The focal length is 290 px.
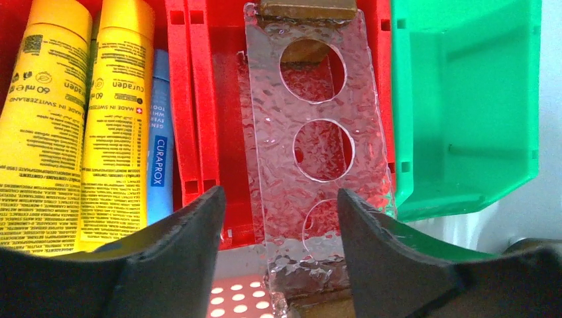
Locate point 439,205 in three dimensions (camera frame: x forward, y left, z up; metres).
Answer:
(0.233, -0.129, -0.038)

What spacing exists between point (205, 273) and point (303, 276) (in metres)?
0.053

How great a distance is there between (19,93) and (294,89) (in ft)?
0.457

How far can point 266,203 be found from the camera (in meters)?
0.147

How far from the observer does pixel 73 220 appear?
5.73 inches

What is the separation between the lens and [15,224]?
5.14 inches

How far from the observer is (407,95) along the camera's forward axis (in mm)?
179

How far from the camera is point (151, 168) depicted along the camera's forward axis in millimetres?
176

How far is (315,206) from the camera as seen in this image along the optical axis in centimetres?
15.3

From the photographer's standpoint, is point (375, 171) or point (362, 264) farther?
point (375, 171)

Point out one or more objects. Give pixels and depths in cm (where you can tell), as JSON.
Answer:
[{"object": "green bin", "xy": [464, 99], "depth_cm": 25.5}, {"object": "red bin", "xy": [232, 99], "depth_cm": 22.6}, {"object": "blue tube", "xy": [161, 132], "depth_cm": 18.2}, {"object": "clear textured plate", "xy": [311, 165]}]

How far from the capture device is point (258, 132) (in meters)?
0.153

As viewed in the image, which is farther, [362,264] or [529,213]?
[529,213]

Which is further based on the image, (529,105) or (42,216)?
(529,105)

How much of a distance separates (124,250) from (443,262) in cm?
7.0

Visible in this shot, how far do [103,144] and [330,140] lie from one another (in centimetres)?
12.5

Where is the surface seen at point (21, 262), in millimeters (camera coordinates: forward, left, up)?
(38, 35, -14)

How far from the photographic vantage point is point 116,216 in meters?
0.157
